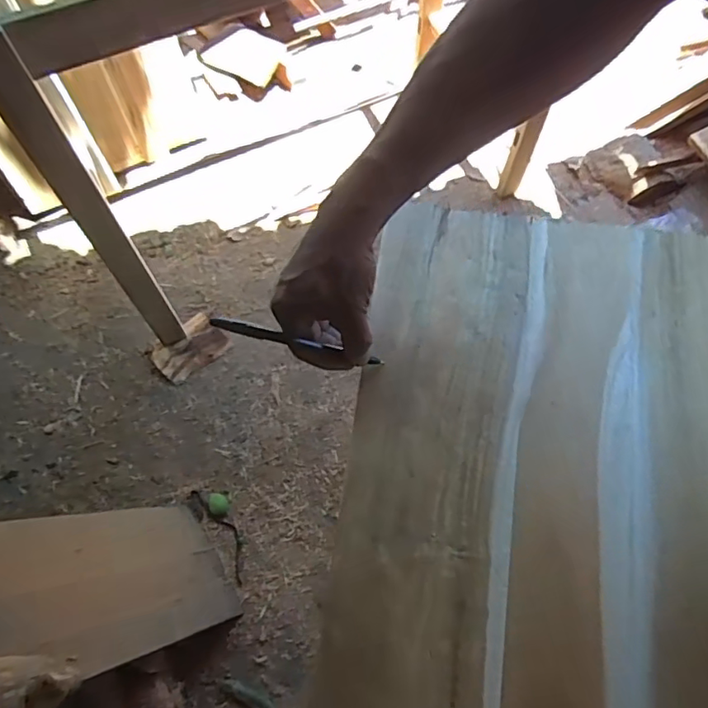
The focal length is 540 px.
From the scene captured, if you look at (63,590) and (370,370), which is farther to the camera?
(63,590)

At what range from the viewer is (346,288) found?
0.397 m

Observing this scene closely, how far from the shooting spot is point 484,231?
0.531 metres

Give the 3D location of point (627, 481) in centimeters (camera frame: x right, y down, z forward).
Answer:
(21.9, 10.2, 42.2)

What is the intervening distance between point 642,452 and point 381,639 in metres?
0.252

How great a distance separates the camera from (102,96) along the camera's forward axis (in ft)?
4.647

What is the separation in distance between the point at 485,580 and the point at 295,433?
0.876 metres

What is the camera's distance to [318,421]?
1249 mm

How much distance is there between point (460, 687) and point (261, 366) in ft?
3.295

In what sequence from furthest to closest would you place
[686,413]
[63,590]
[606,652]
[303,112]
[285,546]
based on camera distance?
[303,112] > [285,546] > [63,590] > [686,413] > [606,652]

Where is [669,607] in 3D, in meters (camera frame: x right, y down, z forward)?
(0.235, 0.189, 0.387)

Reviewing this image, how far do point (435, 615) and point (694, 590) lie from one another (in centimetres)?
19.9

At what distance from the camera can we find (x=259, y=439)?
1.232 meters

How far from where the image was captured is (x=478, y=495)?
1.371 ft

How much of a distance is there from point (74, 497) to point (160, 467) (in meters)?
0.191

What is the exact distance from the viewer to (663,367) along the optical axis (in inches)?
18.18

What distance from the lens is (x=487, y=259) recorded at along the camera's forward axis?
0.516 metres

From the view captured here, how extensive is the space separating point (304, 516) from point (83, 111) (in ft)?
3.696

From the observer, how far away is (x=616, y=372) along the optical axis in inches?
18.26

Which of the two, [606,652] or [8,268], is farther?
[8,268]

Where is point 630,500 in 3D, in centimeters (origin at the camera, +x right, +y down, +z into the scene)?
(22.0, 11.6, 41.8)

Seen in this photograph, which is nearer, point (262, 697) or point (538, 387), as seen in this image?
point (538, 387)

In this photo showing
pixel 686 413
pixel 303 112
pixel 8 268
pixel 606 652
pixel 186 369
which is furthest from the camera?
pixel 303 112
